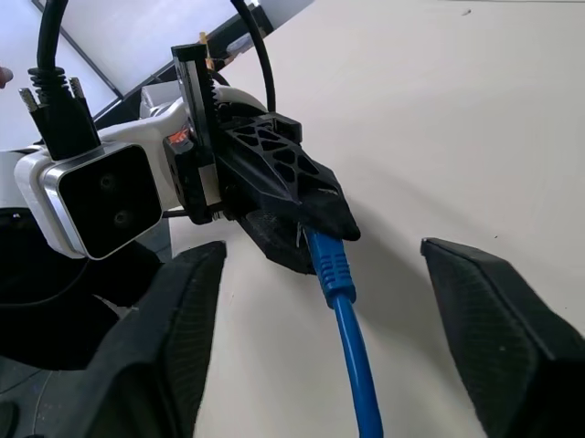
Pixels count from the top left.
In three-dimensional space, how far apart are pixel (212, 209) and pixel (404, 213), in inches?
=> 4.6 in
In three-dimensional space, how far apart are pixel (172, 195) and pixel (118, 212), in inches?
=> 1.3 in
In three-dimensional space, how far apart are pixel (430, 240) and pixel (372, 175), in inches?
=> 6.4 in
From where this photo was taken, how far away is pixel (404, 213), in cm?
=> 22.1 cm
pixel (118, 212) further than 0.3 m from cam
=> No
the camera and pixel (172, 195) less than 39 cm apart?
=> Yes
